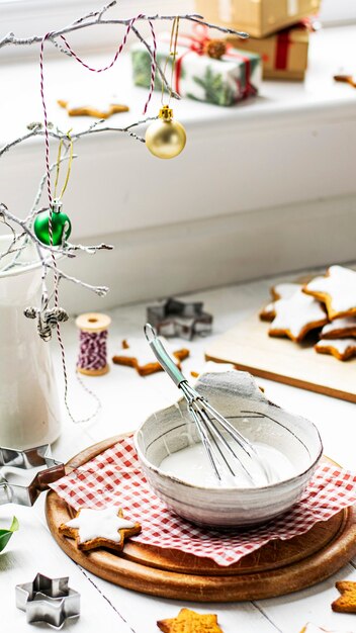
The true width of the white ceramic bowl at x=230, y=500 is 142 mm.
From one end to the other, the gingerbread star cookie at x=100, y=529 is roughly 61 mm.
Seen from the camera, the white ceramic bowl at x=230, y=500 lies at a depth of 1133 mm.
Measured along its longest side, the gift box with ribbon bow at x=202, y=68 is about 137 mm.
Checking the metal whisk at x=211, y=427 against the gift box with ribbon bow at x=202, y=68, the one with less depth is the metal whisk.
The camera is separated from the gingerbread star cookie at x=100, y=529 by 1174 mm.
